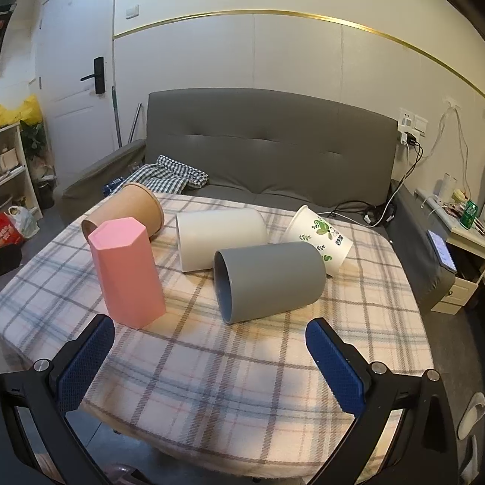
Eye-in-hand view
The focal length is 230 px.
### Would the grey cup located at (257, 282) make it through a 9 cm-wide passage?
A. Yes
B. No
A

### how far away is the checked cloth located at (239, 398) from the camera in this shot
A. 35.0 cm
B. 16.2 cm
B

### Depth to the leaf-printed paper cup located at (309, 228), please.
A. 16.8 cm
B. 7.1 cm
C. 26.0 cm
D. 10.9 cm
C

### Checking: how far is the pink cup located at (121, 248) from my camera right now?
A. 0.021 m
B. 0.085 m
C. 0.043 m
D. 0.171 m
D

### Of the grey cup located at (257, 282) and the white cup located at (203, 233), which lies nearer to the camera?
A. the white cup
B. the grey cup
B

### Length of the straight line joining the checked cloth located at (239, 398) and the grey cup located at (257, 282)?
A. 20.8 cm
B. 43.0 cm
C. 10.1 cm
C

